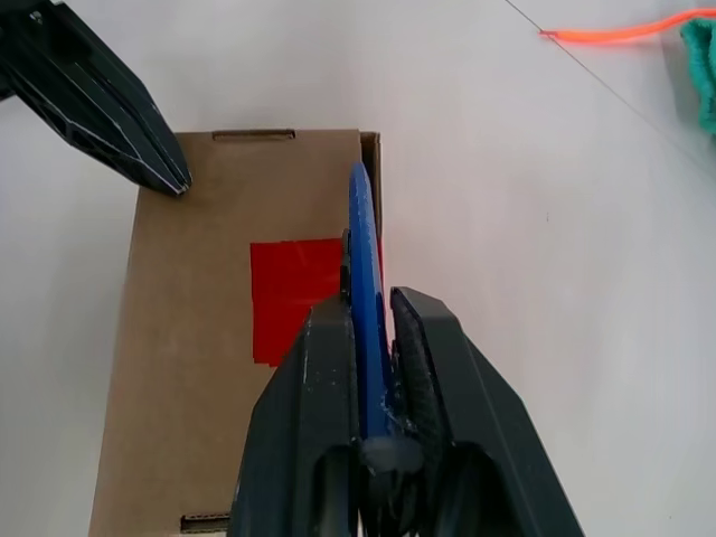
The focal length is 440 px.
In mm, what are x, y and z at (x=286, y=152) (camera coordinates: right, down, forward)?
(-24, -42, 159)

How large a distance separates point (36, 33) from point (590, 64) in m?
0.285

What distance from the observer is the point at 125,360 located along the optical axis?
129mm

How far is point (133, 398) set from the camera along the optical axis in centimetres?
12.5

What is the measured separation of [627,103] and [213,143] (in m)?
0.243

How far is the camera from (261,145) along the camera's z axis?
0.160 meters

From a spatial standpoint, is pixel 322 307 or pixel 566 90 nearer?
pixel 322 307

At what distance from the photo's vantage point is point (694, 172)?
24.6 cm

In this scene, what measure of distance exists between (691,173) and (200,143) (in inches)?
10.25

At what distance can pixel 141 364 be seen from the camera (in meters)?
0.129

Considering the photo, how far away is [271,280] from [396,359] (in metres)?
0.074

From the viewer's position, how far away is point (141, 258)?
14.3 centimetres

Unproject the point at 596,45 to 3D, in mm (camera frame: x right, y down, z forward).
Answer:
(154, -140, 276)

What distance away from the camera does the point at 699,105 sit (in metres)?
0.260

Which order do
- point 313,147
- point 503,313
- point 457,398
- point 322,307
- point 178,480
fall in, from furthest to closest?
point 503,313
point 313,147
point 178,480
point 322,307
point 457,398

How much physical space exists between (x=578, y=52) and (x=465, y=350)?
28.1cm

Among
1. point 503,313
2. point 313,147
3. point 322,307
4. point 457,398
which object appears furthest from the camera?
point 503,313

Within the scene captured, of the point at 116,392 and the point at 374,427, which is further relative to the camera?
the point at 116,392

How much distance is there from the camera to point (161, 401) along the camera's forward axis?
124 millimetres

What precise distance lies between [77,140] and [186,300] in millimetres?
62

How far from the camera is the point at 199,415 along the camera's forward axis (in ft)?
0.403

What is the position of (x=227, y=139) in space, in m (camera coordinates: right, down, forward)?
(-0.046, -0.047, 0.161)

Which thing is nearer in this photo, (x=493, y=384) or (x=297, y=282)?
(x=493, y=384)
